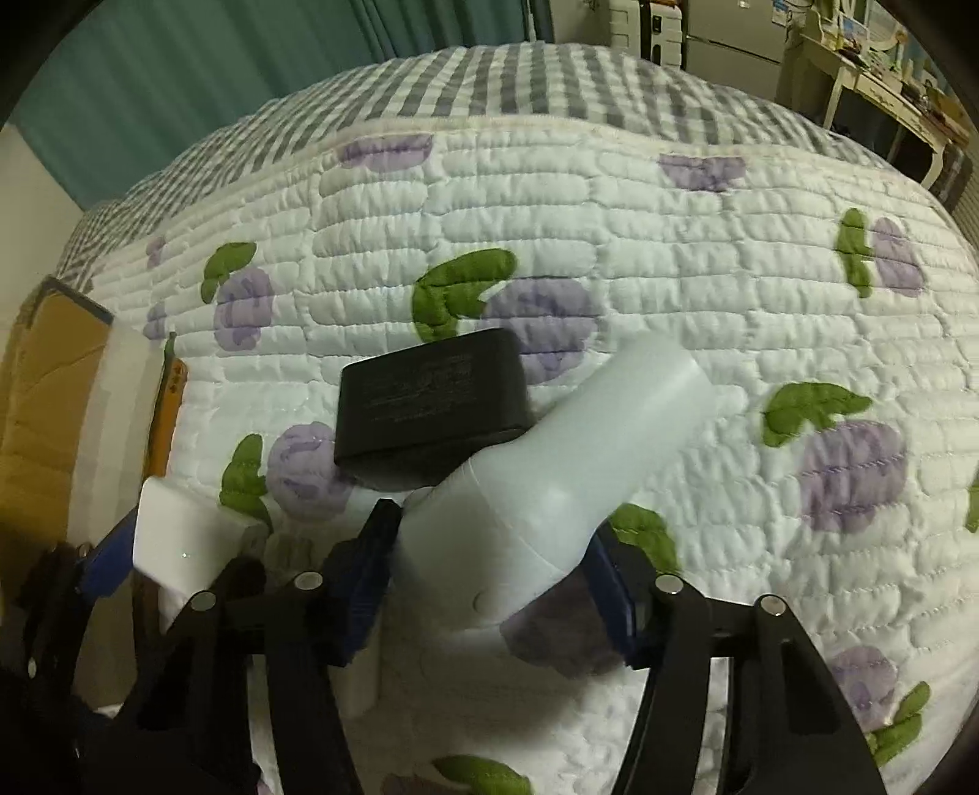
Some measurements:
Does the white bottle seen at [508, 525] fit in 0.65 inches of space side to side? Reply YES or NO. NO
